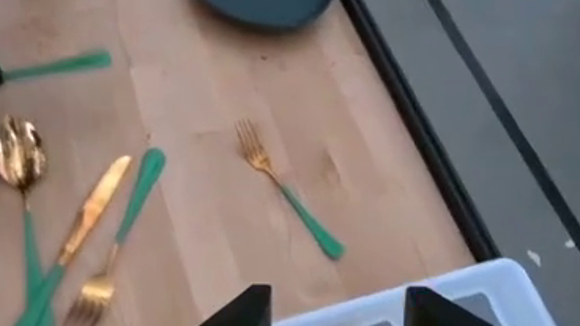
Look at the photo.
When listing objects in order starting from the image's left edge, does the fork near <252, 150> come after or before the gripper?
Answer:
before
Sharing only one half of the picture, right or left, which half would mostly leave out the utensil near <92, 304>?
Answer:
right
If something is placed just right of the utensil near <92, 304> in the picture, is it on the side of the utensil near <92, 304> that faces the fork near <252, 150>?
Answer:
yes
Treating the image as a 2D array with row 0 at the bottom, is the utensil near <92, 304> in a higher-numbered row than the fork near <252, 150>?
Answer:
no
